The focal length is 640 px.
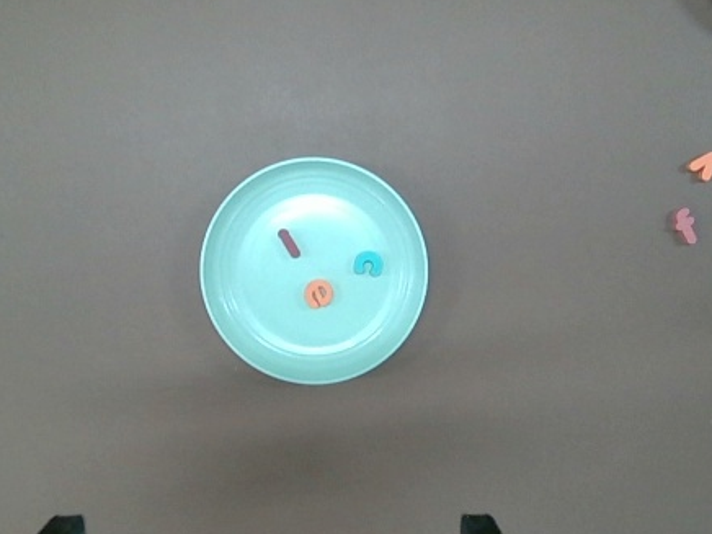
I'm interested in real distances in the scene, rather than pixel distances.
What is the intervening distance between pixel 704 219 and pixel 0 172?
2.080ft

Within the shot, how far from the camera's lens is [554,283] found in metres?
0.59

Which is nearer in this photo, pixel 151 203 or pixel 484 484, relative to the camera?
pixel 151 203

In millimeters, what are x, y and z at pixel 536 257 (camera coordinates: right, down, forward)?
(162, -9, 584)

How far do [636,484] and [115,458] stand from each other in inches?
19.35

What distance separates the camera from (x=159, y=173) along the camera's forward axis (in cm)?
55.6

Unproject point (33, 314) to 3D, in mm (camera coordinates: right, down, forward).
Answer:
(-294, 43, 557)

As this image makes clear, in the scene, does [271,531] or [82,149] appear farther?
[271,531]

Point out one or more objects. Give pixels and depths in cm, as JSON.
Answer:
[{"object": "green plate", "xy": [262, 320], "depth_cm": 56.4}]

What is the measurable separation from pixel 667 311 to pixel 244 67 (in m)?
0.44

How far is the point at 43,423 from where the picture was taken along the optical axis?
0.56m

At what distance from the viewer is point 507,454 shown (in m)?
0.60

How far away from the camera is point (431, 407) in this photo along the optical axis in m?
0.59

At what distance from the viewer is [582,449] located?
1.968ft

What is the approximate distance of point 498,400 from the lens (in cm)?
59.1

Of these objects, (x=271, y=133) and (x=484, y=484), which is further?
(x=484, y=484)

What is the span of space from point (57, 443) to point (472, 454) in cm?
38.8

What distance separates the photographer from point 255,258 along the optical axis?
56.1 centimetres
